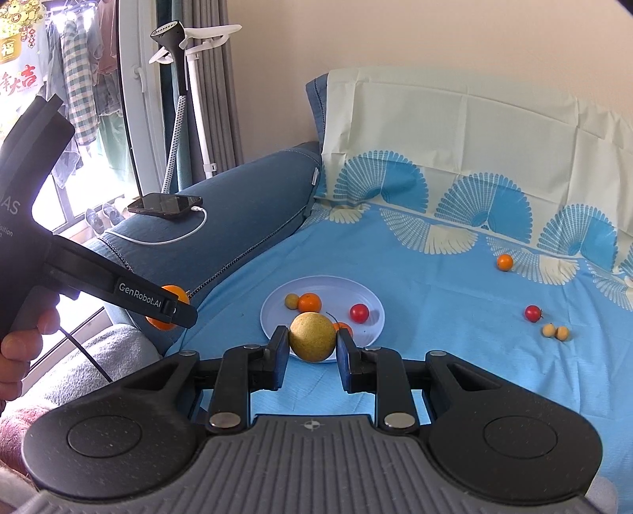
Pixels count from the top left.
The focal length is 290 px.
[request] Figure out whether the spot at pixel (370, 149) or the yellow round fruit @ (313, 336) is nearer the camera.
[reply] The yellow round fruit @ (313, 336).
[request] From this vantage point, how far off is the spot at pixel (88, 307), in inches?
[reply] 39.0in.
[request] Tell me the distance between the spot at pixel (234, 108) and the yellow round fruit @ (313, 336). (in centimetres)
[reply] 121.3cm.
